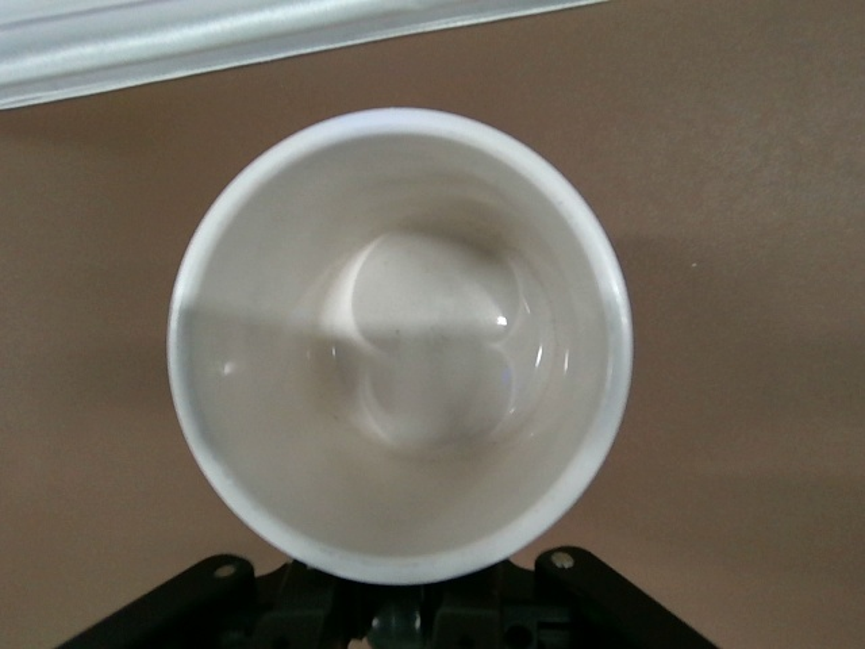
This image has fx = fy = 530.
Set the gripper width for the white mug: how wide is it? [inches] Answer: 3.6
